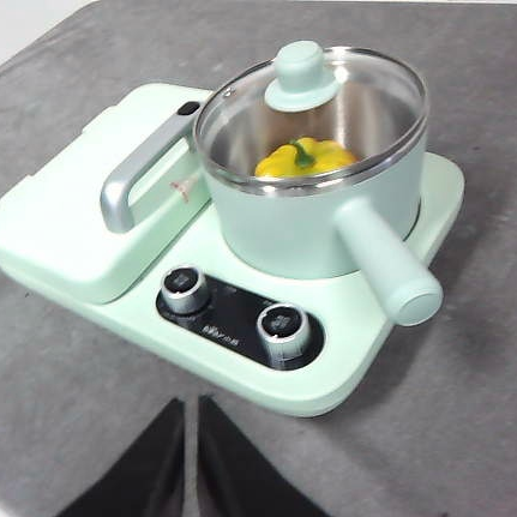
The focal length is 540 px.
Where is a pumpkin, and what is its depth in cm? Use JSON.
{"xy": [305, 157], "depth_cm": 39.5}
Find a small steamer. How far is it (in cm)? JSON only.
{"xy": [305, 229], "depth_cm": 35.5}
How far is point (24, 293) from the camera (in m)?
0.544
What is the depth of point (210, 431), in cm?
10.4
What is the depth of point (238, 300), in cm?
39.3
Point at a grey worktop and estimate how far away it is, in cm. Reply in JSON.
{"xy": [467, 409], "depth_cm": 35.7}
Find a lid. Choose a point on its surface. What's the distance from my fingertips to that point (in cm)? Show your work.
Where the fingertips would meet: at (192, 416), depth ≈ 12.3 cm
Lid: at (313, 101), depth ≈ 35.2 cm
Forward = object depth - fingertip depth = 35.2 - 12.3 = 22.9 cm
Right of the fingertips ≈ 8.0 cm
Down from the fingertips ≈ -15.0 cm
Straight-line distance = √(forward² + right² + down²) = √(22.9² + 8.0² + (-15.0)²) = 28.5 cm
